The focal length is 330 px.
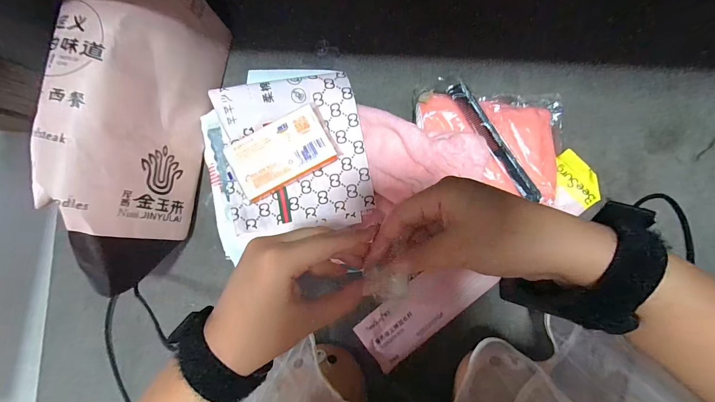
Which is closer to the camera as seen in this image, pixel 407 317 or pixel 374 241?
pixel 374 241

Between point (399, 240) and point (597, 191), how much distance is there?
1.114 ft

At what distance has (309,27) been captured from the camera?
47.7 centimetres

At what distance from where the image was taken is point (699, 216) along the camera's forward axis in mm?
427

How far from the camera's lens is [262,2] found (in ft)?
1.525

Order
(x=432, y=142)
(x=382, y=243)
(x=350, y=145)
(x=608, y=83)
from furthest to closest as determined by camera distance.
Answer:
(x=608, y=83), (x=350, y=145), (x=432, y=142), (x=382, y=243)

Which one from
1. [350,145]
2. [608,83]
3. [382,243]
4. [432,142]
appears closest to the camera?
[382,243]

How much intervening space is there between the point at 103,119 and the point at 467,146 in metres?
0.395

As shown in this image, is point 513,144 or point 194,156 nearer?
point 513,144

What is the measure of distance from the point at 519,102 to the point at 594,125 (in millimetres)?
105

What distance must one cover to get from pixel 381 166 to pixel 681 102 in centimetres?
41.1

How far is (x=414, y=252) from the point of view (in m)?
0.226

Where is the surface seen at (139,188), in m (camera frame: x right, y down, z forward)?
(-0.261, -0.016, 0.396)

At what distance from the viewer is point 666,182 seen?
430mm

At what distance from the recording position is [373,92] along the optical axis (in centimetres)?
46.9

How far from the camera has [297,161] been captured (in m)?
0.369

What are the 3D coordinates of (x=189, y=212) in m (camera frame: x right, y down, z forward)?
(-0.239, 0.016, 0.470)

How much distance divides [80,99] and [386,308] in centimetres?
42.8

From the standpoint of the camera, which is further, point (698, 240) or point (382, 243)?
point (698, 240)

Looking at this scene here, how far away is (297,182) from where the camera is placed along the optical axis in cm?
39.4

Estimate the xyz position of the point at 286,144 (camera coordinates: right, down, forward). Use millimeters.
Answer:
(-79, -63, 370)

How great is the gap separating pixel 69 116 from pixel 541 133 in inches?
21.03

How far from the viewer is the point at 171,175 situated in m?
0.439
